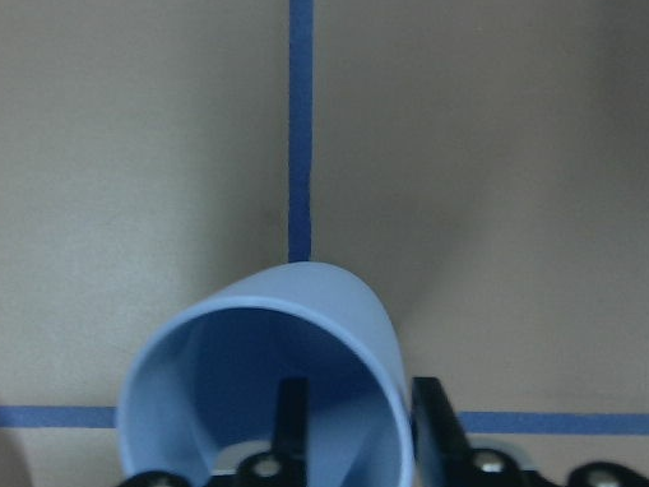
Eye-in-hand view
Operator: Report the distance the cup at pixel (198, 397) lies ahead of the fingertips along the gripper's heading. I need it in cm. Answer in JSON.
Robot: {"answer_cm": 3.5}
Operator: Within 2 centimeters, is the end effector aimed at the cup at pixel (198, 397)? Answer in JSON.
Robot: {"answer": false}
